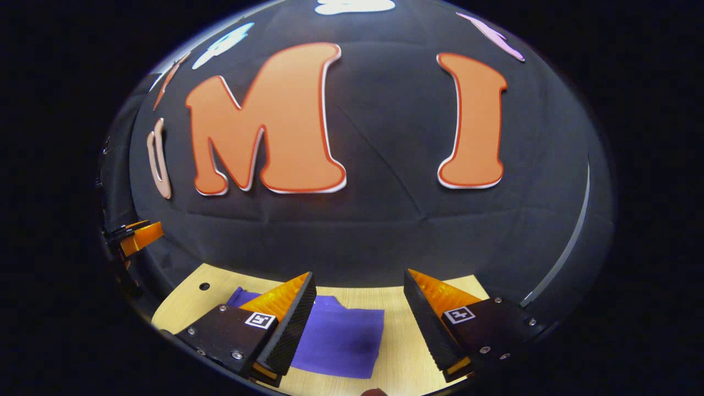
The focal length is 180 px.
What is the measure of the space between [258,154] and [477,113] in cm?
37.6

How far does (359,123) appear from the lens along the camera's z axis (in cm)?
23.0

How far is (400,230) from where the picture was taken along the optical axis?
339 millimetres

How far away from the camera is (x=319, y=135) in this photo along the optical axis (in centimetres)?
23.6

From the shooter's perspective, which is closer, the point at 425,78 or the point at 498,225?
the point at 425,78

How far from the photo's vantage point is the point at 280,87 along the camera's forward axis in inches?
7.64

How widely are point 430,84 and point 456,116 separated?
7.1 cm

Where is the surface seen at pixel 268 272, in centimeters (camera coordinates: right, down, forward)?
(-26.4, 24.4, 46.3)

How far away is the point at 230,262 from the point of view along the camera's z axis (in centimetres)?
45.0

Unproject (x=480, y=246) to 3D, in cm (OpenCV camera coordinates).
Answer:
(34.1, 13.2, 37.0)

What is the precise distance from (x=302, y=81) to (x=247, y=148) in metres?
0.150

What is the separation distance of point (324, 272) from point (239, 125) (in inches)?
17.13

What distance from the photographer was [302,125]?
0.227m

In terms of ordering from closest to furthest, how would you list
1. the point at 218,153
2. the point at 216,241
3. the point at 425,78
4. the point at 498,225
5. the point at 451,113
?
1. the point at 425,78
2. the point at 451,113
3. the point at 218,153
4. the point at 498,225
5. the point at 216,241

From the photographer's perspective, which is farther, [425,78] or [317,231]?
[317,231]

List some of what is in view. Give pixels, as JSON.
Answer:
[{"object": "pale wooden table", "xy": [410, 360]}, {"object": "purple garment", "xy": [338, 341]}]

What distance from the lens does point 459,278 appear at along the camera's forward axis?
1.580 feet

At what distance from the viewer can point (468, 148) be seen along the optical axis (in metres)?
0.241
